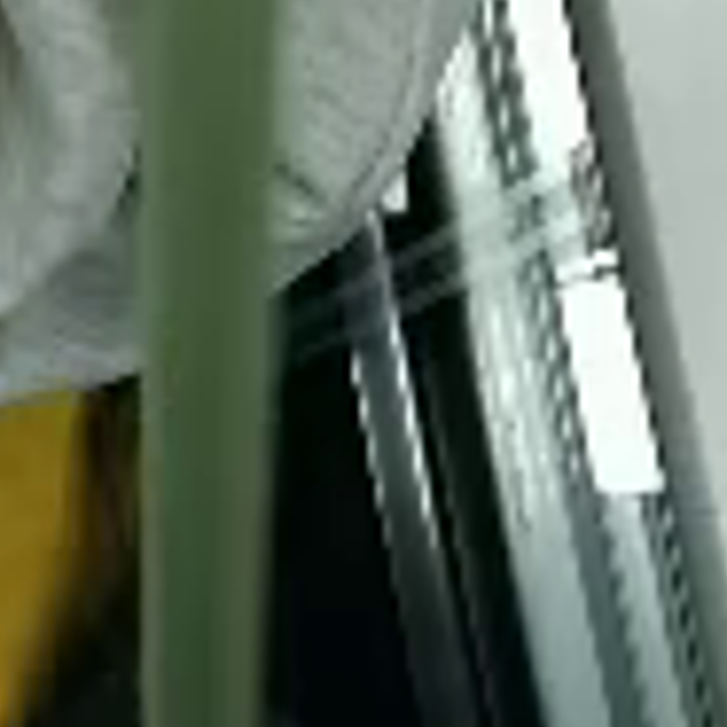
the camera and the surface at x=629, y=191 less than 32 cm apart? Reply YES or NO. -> NO
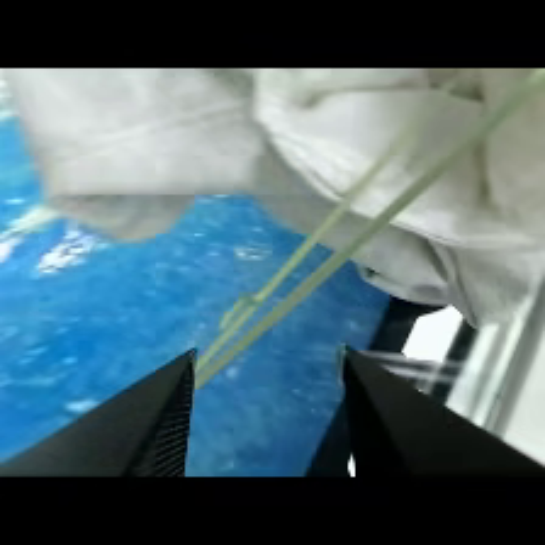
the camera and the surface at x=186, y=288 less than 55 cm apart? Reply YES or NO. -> YES
